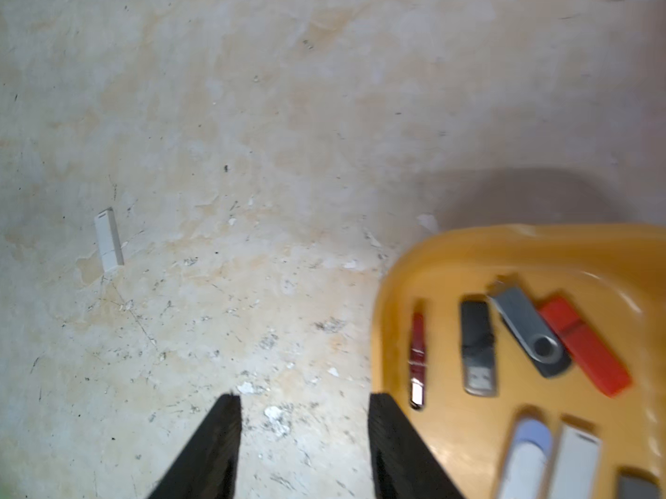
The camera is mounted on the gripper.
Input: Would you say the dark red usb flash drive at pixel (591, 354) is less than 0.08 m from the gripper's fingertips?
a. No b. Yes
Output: a
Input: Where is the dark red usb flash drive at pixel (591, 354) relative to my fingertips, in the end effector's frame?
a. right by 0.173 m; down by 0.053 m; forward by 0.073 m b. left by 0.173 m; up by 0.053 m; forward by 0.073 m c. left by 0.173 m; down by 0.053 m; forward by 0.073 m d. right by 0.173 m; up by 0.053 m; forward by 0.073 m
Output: a
